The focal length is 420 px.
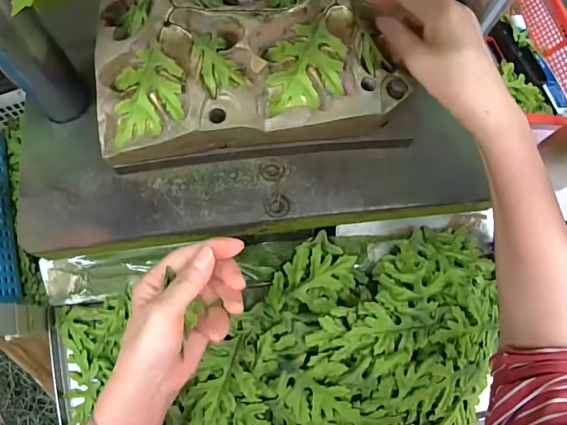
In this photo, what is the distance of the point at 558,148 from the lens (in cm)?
43.0

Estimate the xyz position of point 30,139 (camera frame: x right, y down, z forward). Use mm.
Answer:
(-241, -77, 352)

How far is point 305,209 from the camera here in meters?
0.35

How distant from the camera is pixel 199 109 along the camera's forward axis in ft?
0.96

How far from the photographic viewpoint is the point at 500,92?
25.0cm

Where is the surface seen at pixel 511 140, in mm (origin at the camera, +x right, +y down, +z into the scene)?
(152, -51, 249)

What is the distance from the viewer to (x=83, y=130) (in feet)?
1.17

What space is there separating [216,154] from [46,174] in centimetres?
16.2

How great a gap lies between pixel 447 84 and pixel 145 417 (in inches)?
12.80

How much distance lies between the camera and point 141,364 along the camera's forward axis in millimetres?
270

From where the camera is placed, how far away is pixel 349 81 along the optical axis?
1.048ft

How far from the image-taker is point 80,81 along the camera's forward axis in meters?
0.35

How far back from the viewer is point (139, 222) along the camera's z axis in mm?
342

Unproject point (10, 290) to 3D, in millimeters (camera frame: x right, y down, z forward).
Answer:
(-405, 108, 527)

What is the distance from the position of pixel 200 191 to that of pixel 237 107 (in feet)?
0.28
